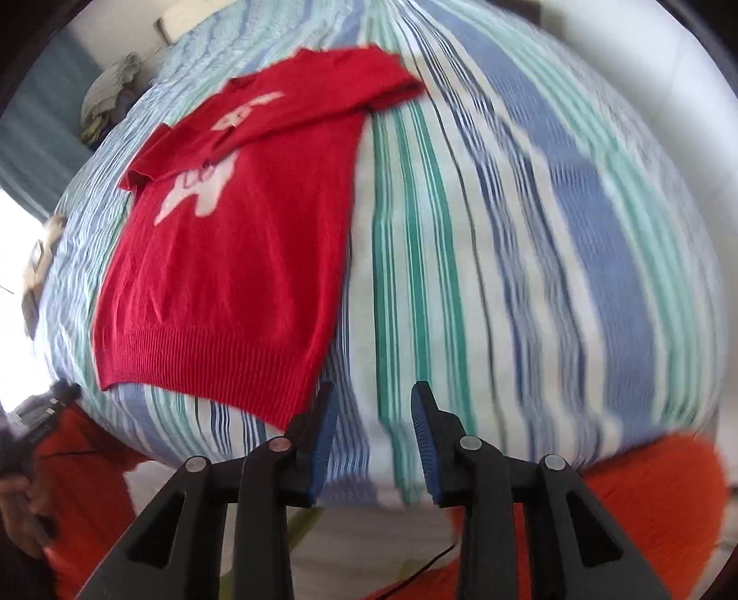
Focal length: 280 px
> How far does the camera sit from the surface at <161, 239>? Tell me briefly.
It's about 211 mm away.
> please estimate depth for the surface at <471, 443>
Tell me briefly.
It's 76 mm away.
> Range to the surface at <495, 213>? Tell me briefly.
It's 159 mm away.
> Depth of the surface at <467, 428> from the viewer? Tell me briefly.
The surface at <467, 428> sits about 133 mm away.
